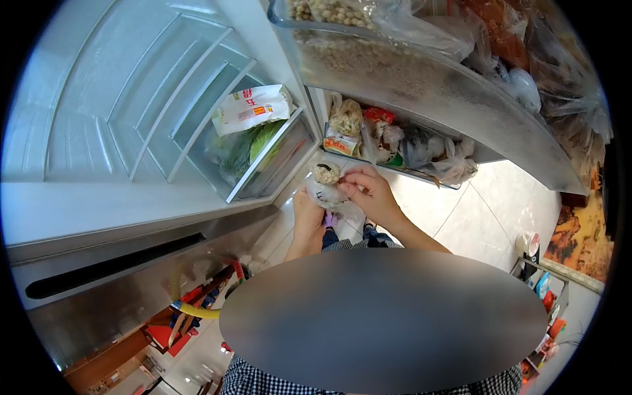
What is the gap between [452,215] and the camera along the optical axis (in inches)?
48.24

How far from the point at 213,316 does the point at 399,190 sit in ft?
4.156

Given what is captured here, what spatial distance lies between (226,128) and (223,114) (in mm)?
50

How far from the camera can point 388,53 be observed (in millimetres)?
87

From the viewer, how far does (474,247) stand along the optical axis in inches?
48.69

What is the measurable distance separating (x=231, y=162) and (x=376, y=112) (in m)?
0.615

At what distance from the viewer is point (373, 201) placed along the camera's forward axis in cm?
30.9

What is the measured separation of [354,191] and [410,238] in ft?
0.407

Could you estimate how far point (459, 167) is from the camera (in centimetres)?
37.1

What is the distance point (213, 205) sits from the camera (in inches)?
27.34

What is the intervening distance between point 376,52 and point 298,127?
787mm

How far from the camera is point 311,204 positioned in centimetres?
33.2

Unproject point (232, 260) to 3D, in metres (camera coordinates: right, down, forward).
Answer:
(-0.556, 0.507, 1.323)

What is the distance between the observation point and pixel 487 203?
1.194 meters

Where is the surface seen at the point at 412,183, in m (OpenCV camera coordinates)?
(0.683, -0.045, 1.221)

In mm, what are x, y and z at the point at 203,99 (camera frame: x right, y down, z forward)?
(-488, -419, 776)

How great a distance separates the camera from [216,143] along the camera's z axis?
2.819ft
